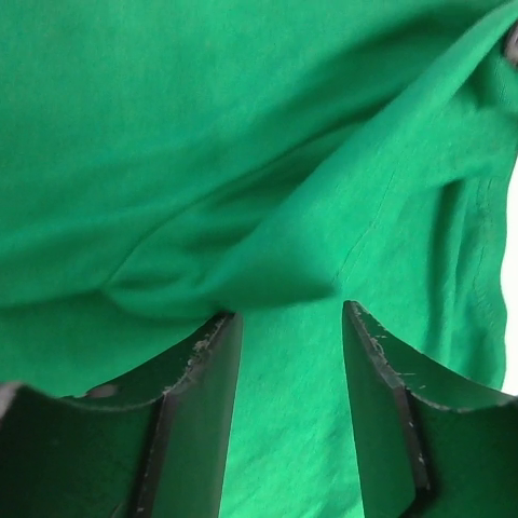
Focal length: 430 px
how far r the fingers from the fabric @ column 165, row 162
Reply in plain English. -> 6.4 cm from the fingertips.
